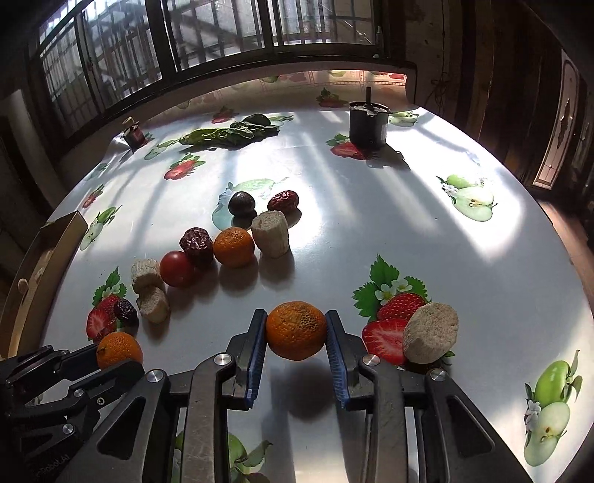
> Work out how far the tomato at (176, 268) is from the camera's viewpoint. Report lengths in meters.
0.162 meters
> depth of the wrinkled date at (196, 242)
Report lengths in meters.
0.172 meters
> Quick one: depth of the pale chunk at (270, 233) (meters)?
0.167 meters
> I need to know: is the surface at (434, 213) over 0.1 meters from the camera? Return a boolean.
true
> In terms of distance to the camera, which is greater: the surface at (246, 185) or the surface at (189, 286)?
the surface at (246, 185)
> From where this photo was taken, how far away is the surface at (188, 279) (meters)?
0.169 meters
